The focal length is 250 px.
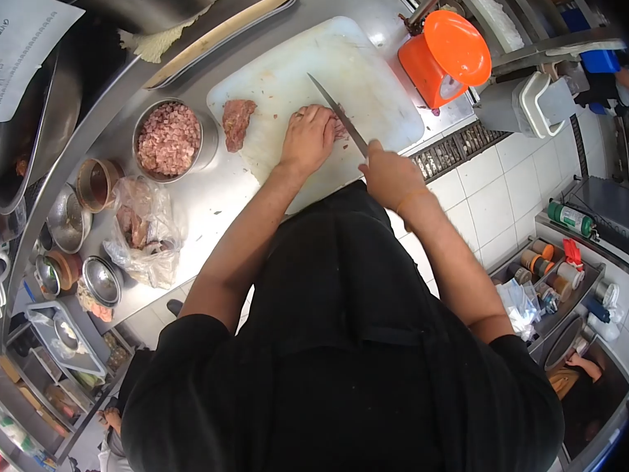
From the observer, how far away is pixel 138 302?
659 mm

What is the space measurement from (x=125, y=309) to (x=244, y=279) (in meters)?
0.670

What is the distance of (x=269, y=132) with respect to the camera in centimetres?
49.8

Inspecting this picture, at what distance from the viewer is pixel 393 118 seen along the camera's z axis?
0.490m

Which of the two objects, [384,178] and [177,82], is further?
[177,82]

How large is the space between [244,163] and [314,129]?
196mm

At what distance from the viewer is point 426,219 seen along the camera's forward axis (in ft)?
1.033

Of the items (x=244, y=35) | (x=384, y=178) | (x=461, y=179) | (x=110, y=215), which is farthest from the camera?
(x=461, y=179)

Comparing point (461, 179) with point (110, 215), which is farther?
point (461, 179)

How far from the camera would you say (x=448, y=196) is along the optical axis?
1.409 meters

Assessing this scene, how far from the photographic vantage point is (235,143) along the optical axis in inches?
18.55

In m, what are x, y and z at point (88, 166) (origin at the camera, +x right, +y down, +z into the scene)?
(-0.602, -0.192, 0.459)

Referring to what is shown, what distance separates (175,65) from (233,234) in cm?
43.1

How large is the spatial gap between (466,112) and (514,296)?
3.736 ft

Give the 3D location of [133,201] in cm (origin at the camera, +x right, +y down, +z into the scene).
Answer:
(-42.9, -8.5, 48.9)

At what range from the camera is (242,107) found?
45.2 cm

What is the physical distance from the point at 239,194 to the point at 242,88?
0.247 metres

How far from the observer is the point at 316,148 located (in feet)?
1.436

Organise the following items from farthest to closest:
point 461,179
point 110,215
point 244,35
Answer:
point 461,179
point 110,215
point 244,35

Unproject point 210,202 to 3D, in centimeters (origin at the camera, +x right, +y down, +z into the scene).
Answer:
(-24.9, -8.2, 56.9)

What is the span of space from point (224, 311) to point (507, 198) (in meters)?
1.950

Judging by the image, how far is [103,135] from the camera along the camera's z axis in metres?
0.500
